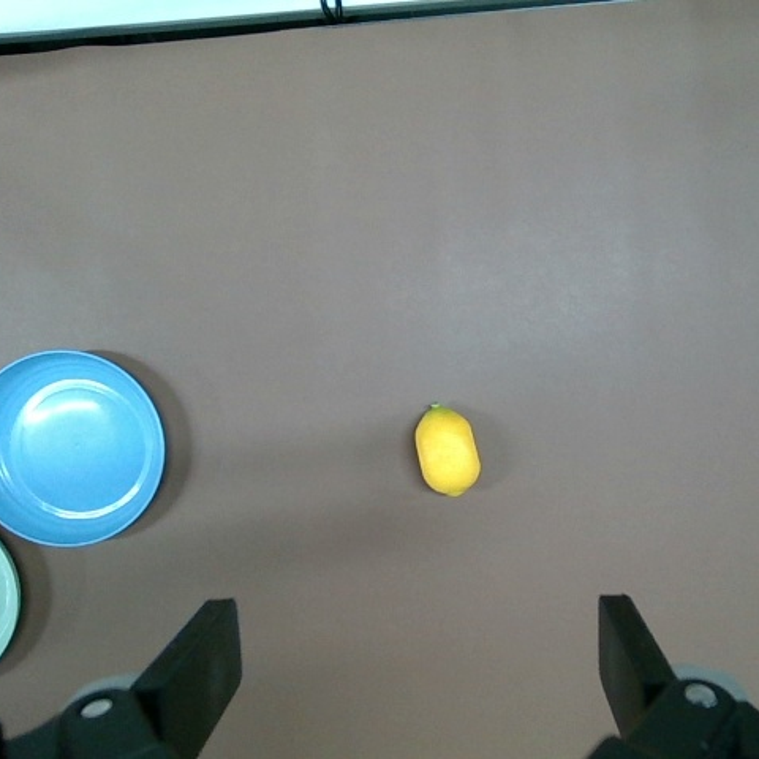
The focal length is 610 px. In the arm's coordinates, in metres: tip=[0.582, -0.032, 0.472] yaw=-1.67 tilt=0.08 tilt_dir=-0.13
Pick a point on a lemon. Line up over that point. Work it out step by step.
Lemon: pixel (445, 438)
Spot straight below the gripper: (444, 430)
Error right in the image ≈ 0.001 m
Error up in the image ≈ -0.007 m
Image right, in the arm's axes = (cos(yaw), sin(yaw)) = (cos(-1.67), sin(-1.67)) = (-0.099, -0.995)
Image up, in the arm's axes = (-sin(yaw), cos(yaw)) = (0.995, -0.099)
Move = error right * image right + error up * image up = 0.001 * (-0.099, -0.995) + (-0.007) * (0.995, -0.099) = (-0.007, 0.000) m
New position = tip + move = (0.582, -0.032) + (-0.007, 0.000) = (0.575, -0.032) m
Length of the move = sqrt((-0.007)^2 + 0.000^2) = 0.007 m
Already lined up (within 0.02 m)? 0.007 < 0.02, so yes
